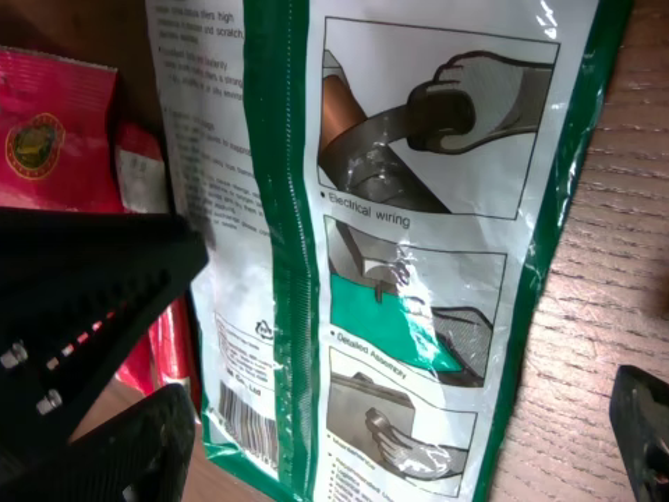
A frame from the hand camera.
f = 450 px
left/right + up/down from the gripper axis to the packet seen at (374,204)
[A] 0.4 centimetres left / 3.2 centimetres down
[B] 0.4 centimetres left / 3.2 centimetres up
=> [B]
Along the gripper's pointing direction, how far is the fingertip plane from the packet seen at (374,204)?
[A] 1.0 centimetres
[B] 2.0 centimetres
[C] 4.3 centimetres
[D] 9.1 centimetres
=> [C]
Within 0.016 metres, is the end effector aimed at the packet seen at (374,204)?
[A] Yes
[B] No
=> [B]
